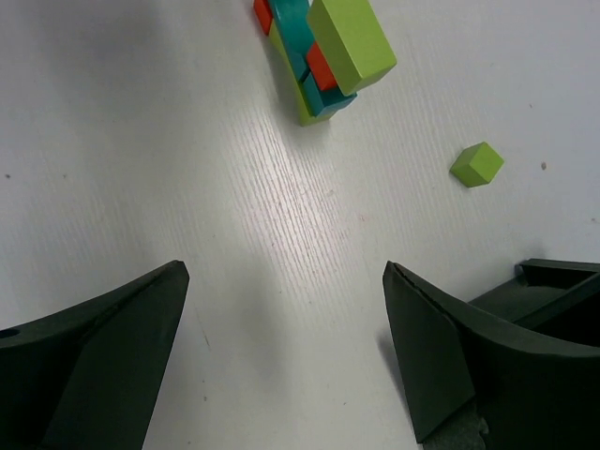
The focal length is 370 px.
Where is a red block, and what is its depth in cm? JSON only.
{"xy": [320, 67], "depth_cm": 22.3}
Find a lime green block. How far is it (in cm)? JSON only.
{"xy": [352, 42], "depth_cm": 18.8}
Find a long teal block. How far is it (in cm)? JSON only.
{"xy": [323, 102], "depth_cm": 23.8}
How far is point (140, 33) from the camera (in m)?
0.26
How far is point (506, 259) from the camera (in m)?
0.32
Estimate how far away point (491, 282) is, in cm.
31.5
